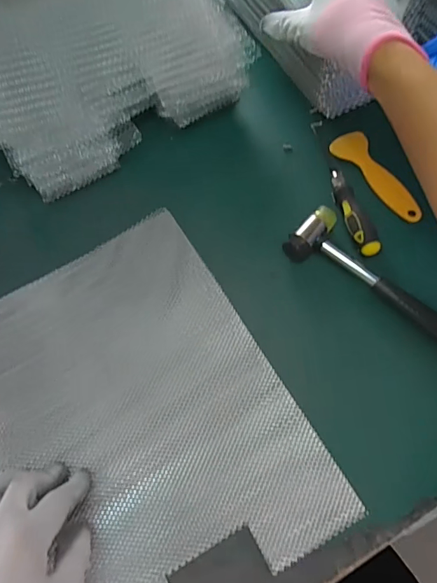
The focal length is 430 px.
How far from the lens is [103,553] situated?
33.8 cm

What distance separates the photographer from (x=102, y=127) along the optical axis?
436mm

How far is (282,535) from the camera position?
0.337 metres

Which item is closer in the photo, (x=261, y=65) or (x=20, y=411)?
(x=20, y=411)

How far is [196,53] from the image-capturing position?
1.470ft

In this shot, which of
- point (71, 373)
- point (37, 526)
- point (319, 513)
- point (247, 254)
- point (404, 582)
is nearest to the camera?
point (37, 526)

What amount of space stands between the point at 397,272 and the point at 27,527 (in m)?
0.376

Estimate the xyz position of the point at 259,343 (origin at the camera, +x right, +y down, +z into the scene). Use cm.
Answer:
(3.8, 4.8, 40.1)

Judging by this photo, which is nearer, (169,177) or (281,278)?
(281,278)

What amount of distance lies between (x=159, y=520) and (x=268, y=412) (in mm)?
127

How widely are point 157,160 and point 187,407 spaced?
26.7 cm

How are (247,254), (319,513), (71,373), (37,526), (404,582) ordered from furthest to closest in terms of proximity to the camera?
(404,582) > (247,254) > (71,373) > (319,513) > (37,526)

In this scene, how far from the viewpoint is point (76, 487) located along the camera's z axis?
337 millimetres

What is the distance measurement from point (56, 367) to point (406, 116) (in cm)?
34.9

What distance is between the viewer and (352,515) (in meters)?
0.340

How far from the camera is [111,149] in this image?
45.3 cm

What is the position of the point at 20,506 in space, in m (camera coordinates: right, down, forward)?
(-0.139, 0.150, 0.297)

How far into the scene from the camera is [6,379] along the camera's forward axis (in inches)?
15.14

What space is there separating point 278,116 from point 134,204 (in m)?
0.196

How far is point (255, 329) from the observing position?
405 mm

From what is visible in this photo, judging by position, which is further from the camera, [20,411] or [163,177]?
[163,177]

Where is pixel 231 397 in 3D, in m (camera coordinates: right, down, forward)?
(0.012, 0.094, 0.383)

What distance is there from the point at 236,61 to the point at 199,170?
0.389 ft
